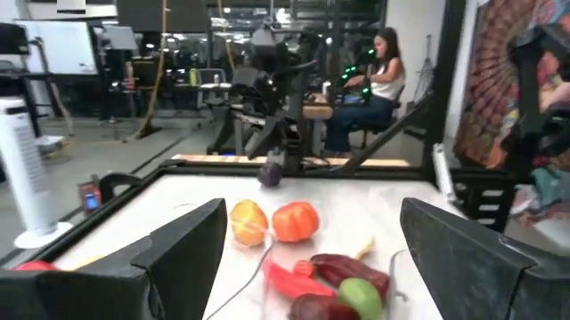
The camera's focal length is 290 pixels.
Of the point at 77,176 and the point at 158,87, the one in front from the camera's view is the point at 77,176.
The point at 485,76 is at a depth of 3.11 metres.
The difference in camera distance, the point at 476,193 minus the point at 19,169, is -0.98 metres.
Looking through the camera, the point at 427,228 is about 0.09 metres away.
